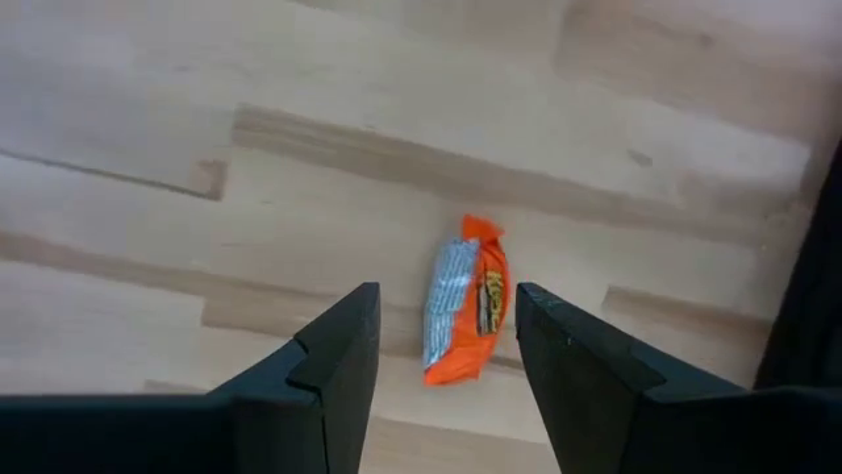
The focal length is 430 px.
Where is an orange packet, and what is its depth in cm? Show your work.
Location: (463, 316)
Edges: (451, 383), (484, 219)
Span in the image = √((484 - 451)² + (383 - 219)²) = 167 px
Real span ≈ 7.4 cm
Depth = focal length × real span / span in the image = 430 × 7.4 / 167 = 19.1 cm
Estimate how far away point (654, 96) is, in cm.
19.4
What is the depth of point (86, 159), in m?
0.178
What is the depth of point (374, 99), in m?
0.184
